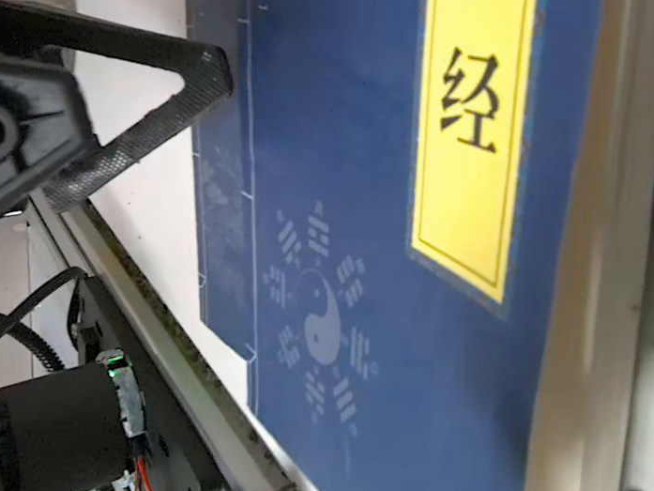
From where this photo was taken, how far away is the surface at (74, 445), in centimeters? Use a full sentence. Along the camera's viewing axis, the surface at (74, 445) is 37.0 centimeters out.
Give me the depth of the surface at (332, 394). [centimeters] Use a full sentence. The distance between the lens and the surface at (332, 394) is 17.6 centimeters.
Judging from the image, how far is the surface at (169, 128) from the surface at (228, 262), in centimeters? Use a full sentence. The distance from the surface at (169, 128) to the surface at (228, 262) is 6.0 centimeters.
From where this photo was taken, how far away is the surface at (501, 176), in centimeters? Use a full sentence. From the viewpoint of this photo, the surface at (501, 176) is 10.5 centimeters away.
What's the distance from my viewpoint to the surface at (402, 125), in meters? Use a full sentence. In camera coordinates, the surface at (402, 125) has a depth of 0.130 meters.
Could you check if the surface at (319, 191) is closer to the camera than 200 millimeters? yes
